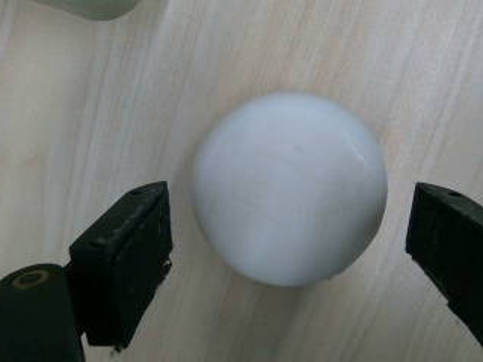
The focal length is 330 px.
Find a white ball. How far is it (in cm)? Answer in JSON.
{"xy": [290, 183], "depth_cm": 10.1}
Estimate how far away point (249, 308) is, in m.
0.145
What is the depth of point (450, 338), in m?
0.144
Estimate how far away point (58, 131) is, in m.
0.138
